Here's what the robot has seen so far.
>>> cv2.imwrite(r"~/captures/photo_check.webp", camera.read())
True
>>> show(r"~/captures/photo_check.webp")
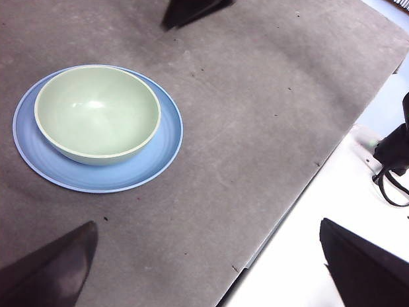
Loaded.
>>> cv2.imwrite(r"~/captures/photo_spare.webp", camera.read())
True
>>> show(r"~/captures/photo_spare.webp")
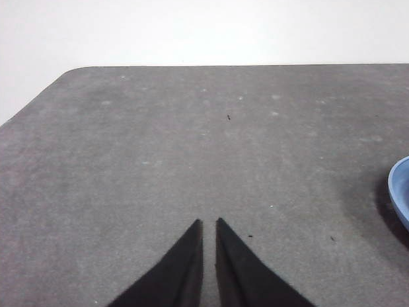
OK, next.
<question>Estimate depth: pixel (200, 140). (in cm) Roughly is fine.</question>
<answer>Around 42 cm.</answer>
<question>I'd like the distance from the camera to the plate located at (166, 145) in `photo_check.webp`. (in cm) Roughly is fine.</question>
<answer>Around 41 cm.</answer>
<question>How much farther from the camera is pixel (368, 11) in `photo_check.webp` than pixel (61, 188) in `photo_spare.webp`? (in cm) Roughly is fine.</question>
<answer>48 cm.</answer>
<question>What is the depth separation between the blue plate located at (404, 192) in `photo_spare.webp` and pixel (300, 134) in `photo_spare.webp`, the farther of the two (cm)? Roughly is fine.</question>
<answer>Around 12 cm.</answer>
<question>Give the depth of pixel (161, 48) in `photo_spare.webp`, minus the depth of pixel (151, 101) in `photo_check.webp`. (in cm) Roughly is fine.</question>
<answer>29 cm.</answer>
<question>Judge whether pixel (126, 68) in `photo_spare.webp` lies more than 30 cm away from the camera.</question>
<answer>Yes.</answer>
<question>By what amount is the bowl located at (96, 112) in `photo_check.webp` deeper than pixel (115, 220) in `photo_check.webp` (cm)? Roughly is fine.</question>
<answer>Around 7 cm.</answer>
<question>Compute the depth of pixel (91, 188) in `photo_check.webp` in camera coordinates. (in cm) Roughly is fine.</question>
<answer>Around 35 cm.</answer>
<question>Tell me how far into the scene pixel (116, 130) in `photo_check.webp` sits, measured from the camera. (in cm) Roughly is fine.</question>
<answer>Around 40 cm.</answer>
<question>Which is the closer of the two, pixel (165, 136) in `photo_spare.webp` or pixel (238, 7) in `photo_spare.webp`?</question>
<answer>Pixel (165, 136) in `photo_spare.webp`.</answer>
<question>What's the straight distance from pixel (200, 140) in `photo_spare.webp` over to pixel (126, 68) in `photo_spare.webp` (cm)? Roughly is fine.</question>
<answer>Around 37 cm.</answer>
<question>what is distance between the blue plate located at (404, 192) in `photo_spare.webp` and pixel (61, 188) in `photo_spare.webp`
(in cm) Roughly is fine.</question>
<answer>Around 36 cm.</answer>
